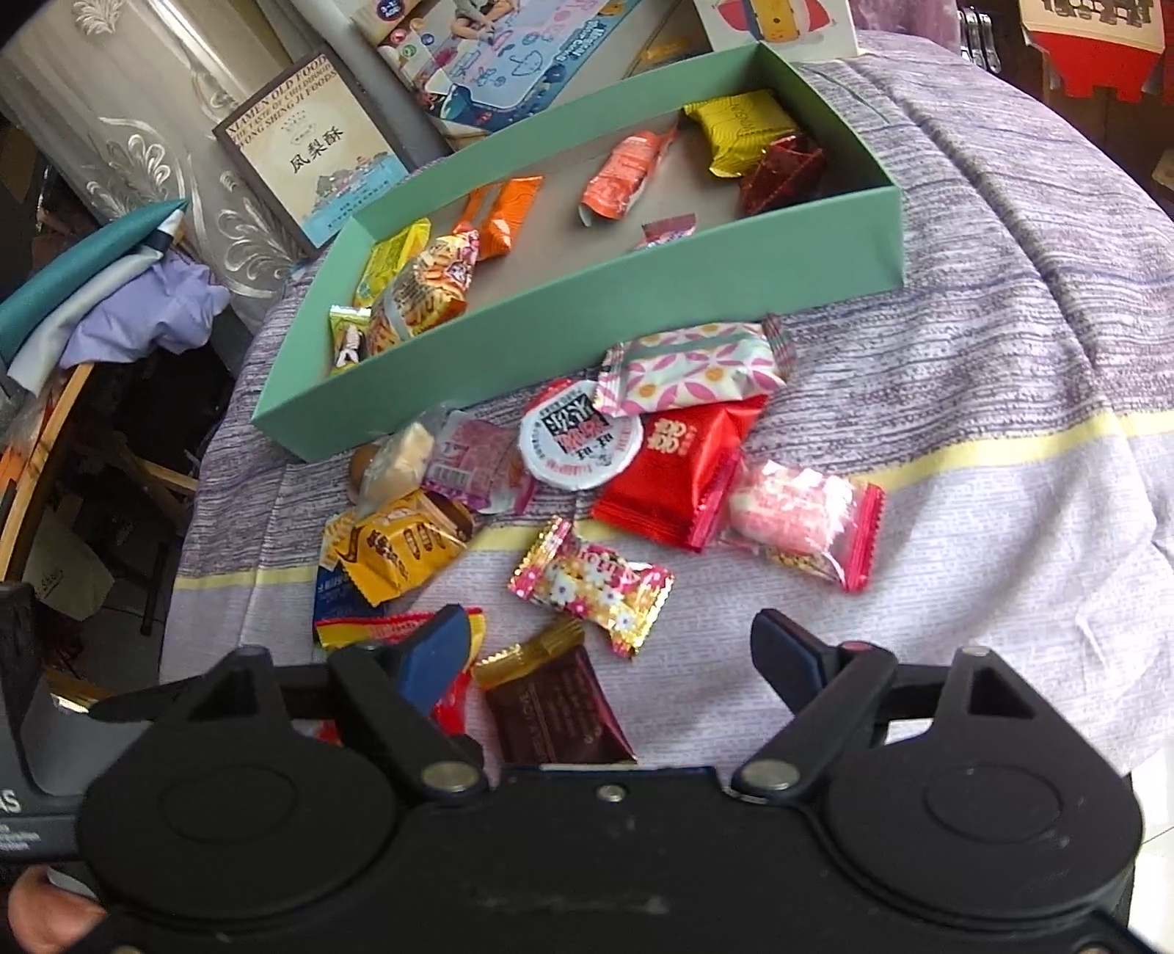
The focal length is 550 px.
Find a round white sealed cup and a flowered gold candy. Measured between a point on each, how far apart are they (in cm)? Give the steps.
Round white sealed cup: at (577, 441), depth ≈ 21.5 cm
Flowered gold candy: at (591, 579), depth ≈ 19.9 cm
Gap across the image ≈ 5.2 cm
Depth gap = 21.5 − 19.9 = 1.6 cm
Total distance = √(gap across the image² + depth gap²) = √(5.2² + 1.6²) = 5.4 cm
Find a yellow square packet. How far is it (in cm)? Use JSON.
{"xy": [734, 131], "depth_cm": 28.9}
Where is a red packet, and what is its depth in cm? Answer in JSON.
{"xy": [675, 470], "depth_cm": 20.3}
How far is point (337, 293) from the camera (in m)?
0.388
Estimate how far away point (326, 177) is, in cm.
49.6
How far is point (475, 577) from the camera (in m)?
0.234
